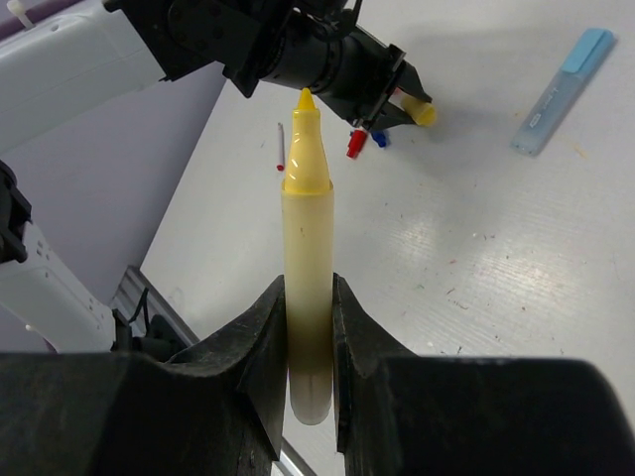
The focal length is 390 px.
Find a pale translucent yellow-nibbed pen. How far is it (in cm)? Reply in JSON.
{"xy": [308, 187], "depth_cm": 10.0}
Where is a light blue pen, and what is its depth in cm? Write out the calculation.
Position in the image: (585, 59)
Opposite edges: (551, 82), (574, 98)
Size in pixels = √((574 - 551)² + (98 - 82)²) = 28 px
Physical size ≈ 2.5 cm
Depth = focal length × physical size / size in pixels = 390 × 2.5 / 28 = 34.8 cm
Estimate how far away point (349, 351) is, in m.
0.077
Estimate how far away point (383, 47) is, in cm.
34.8
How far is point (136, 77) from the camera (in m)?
0.260
